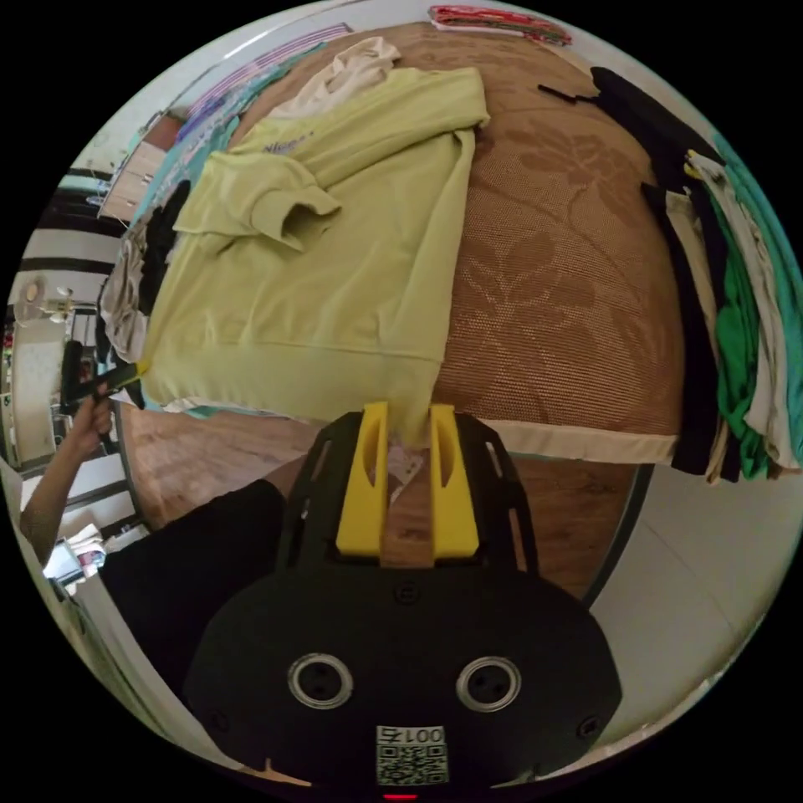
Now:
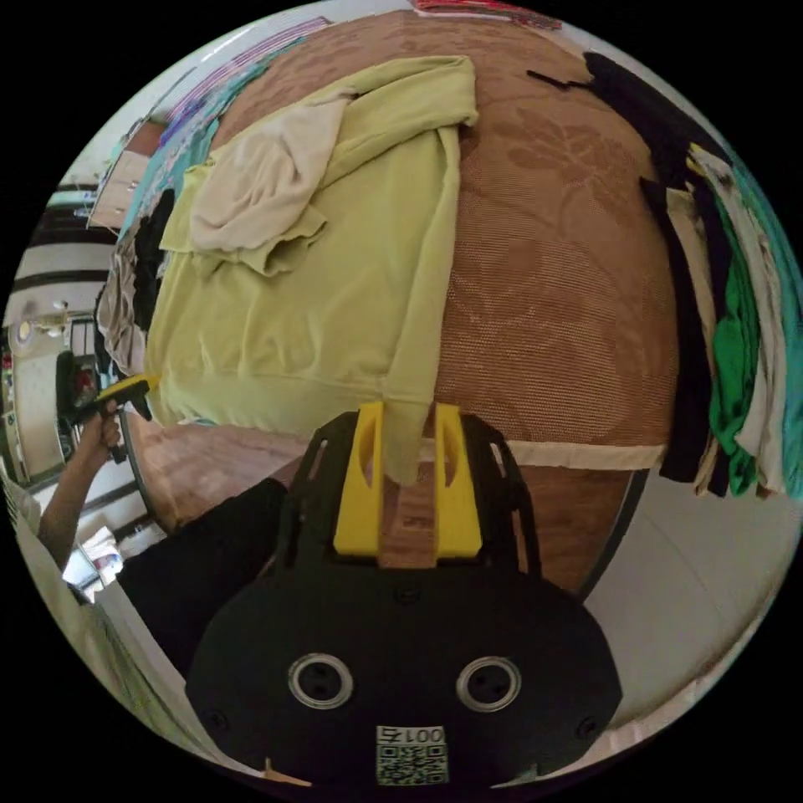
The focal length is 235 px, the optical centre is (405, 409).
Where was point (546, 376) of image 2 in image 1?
[562, 357]
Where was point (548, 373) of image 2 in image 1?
[564, 354]
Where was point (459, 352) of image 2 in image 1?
[476, 329]
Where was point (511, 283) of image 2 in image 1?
[526, 269]
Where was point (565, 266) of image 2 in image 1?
[575, 256]
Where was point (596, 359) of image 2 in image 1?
[608, 343]
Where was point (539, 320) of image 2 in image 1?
[553, 304]
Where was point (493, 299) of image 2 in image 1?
[509, 282]
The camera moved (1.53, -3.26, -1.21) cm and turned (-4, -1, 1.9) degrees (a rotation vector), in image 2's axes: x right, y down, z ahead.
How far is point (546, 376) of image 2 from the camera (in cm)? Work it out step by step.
Same point in image 1: (562, 357)
Lens distortion: too large to triangulate
Depth: about 17.6 cm
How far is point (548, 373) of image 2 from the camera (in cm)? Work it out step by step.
Same point in image 1: (564, 354)
Lens distortion: too large to triangulate
Depth: about 17.6 cm
